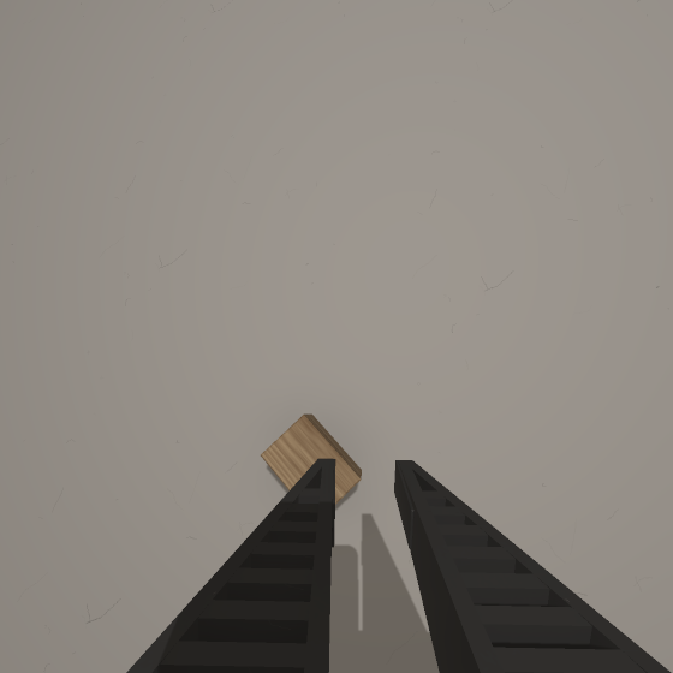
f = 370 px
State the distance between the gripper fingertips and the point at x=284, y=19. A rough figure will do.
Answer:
Approx. 39 cm
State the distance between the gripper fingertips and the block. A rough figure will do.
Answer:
Approx. 11 cm
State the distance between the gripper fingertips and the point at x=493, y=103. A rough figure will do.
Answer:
Approx. 31 cm
